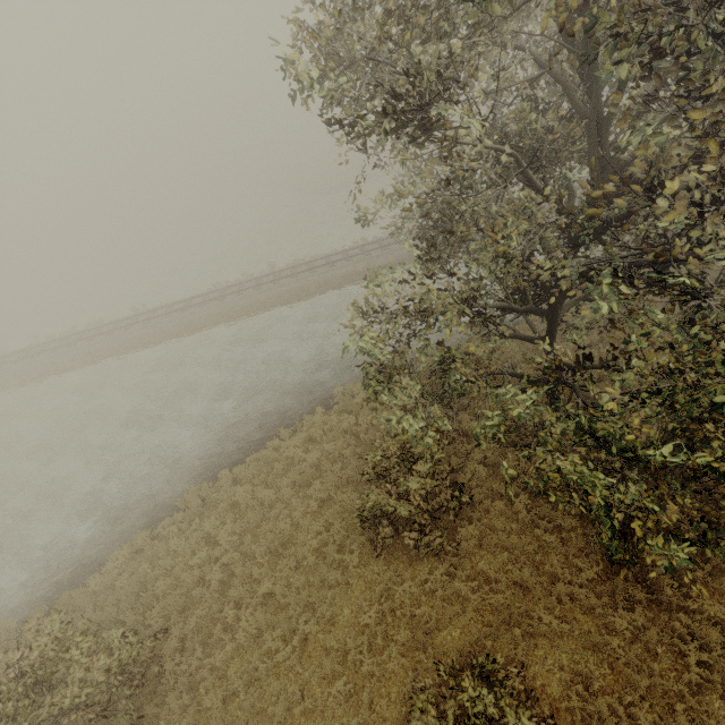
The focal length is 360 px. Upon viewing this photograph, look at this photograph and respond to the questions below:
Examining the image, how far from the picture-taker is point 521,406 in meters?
7.34

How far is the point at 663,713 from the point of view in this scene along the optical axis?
6.81 metres

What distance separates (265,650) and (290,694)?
1282 mm

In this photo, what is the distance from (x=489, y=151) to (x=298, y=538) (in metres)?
10.9

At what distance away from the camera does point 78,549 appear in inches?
514

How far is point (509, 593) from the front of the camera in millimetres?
8414

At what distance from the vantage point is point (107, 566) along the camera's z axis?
38.4 ft

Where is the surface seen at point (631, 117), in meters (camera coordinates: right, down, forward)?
(3.76, -3.43, 5.07)

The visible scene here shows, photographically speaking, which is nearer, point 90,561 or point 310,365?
point 90,561

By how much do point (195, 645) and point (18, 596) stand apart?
7.75m

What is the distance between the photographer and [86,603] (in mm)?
10914

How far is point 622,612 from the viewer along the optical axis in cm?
788

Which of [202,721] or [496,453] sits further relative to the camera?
[496,453]

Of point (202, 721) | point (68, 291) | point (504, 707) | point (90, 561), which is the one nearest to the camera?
point (504, 707)

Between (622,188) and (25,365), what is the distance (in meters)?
34.9

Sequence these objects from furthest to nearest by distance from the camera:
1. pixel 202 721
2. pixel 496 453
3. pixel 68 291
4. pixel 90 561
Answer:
1. pixel 68 291
2. pixel 90 561
3. pixel 496 453
4. pixel 202 721

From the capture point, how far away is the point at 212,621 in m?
9.96

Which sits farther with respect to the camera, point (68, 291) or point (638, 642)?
point (68, 291)

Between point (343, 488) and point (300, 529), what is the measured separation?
1.82 meters
